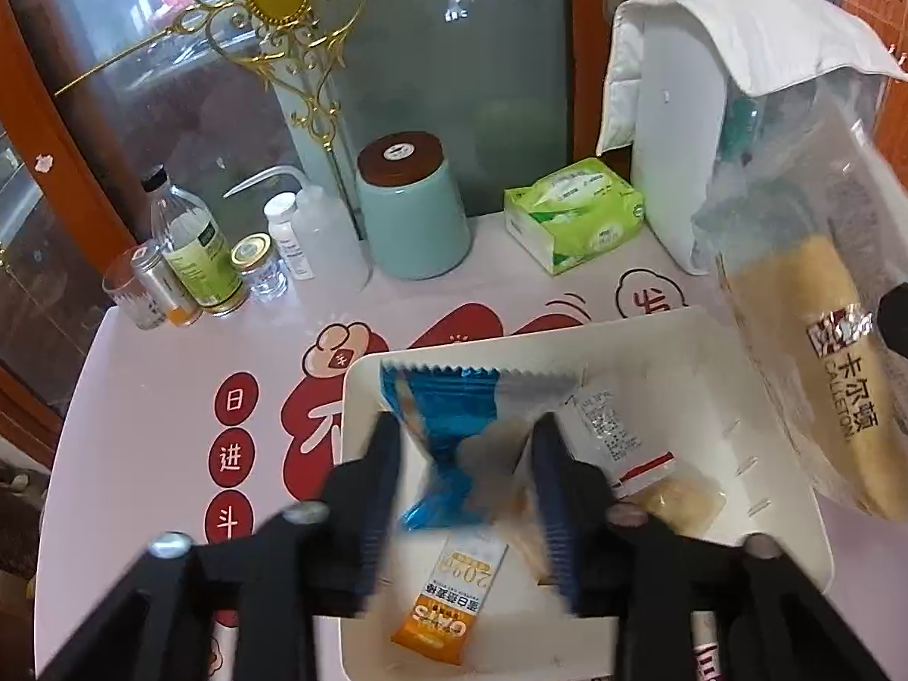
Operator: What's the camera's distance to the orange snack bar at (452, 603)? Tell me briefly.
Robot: 10.8in from the camera.
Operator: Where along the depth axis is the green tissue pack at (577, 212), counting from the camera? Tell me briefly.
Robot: 17.7in.
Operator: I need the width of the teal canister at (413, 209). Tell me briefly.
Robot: Just about 3.9in.
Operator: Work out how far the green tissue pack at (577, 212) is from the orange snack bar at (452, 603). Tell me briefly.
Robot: Approximately 14.5in.
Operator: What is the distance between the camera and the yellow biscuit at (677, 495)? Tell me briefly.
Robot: It's about 11.5in away.
